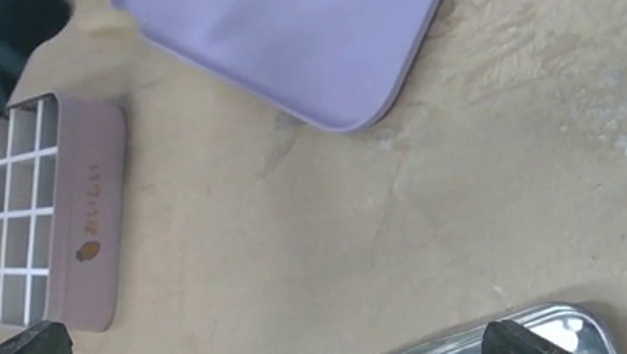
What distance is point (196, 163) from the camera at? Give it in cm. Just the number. 49.5
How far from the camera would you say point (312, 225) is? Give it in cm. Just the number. 41.7
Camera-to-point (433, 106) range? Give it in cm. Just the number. 37.6
